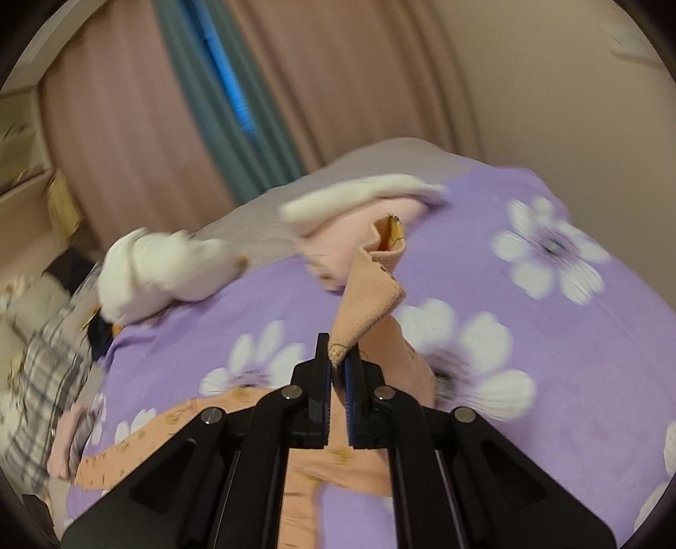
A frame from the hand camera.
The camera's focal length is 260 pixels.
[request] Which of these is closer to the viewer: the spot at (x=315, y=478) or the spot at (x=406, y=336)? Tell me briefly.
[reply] The spot at (x=315, y=478), it seems.
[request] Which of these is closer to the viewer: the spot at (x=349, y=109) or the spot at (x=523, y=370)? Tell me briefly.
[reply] The spot at (x=523, y=370), it seems.
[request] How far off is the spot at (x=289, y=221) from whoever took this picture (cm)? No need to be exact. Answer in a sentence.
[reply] The spot at (x=289, y=221) sits about 43 centimetres away.
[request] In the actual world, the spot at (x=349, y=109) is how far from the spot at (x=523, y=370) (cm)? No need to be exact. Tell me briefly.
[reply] Roughly 116 centimetres.
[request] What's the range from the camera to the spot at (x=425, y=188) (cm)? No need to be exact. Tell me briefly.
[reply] Close to 43 centimetres.
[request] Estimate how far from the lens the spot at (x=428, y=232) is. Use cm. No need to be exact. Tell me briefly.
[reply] Around 44 centimetres.
